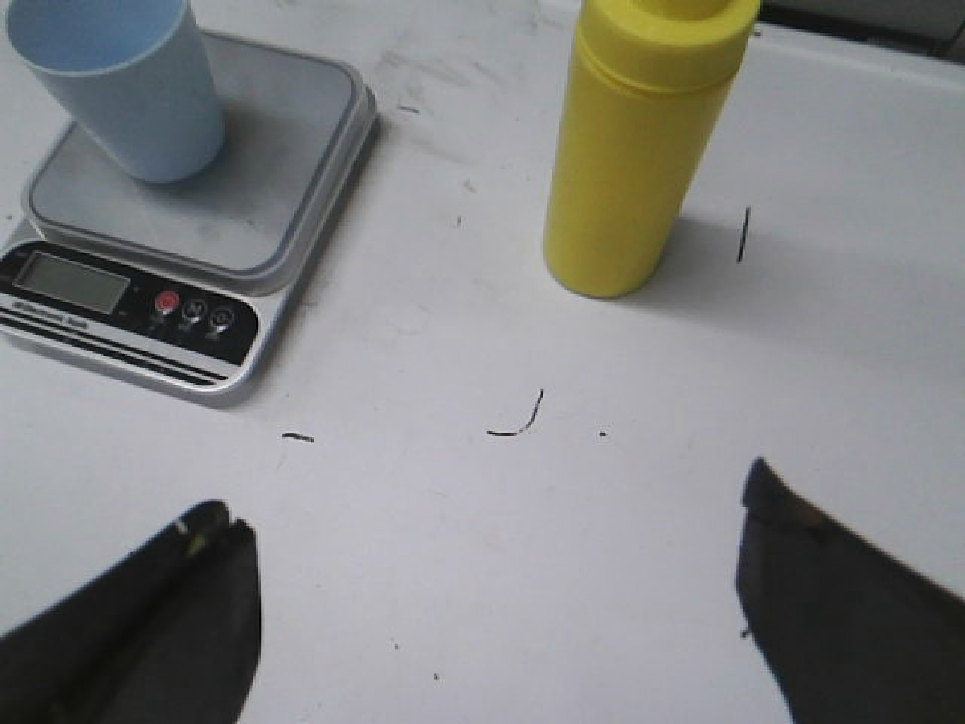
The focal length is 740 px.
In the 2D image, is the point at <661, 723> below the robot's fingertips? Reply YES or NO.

YES.

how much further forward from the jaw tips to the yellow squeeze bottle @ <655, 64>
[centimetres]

Close to 17.4 centimetres.

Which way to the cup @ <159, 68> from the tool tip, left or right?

Easy: left.

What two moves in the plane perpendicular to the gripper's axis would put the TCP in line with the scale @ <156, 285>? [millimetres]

It's 165 millimetres left and 32 millimetres down in the gripper's frame.

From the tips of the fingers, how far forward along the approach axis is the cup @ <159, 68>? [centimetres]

23.1 centimetres more.

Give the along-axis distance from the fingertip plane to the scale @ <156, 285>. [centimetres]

Approx. 25.8 centimetres.

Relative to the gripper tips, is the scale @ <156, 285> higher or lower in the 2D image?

In the 2D image, the scale @ <156, 285> appears higher than the gripper tips.

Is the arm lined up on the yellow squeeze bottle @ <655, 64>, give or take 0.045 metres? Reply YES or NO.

NO.

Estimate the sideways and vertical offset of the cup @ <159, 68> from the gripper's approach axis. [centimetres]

To line the gripper up with the cup @ <159, 68> in its own frame, it should move 13.7 centimetres left and 6.9 centimetres up.

